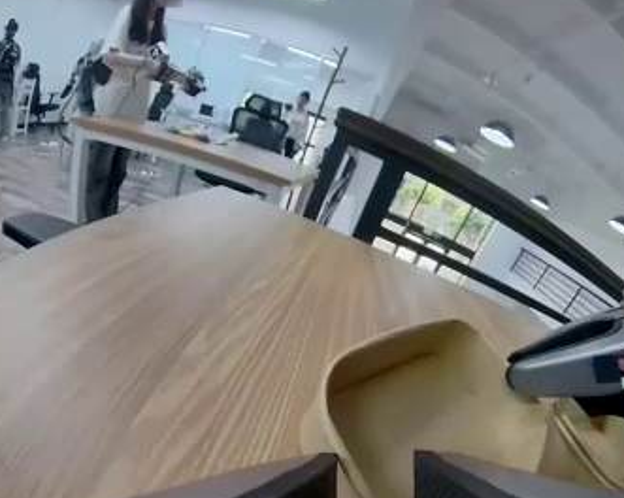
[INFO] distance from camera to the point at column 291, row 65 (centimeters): 470
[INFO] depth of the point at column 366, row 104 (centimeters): 487
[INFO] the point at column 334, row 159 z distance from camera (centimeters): 72
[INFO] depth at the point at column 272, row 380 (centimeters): 19
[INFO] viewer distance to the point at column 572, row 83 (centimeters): 293
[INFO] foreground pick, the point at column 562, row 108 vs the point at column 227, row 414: point at column 227, row 414
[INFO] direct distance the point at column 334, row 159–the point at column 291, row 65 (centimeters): 494
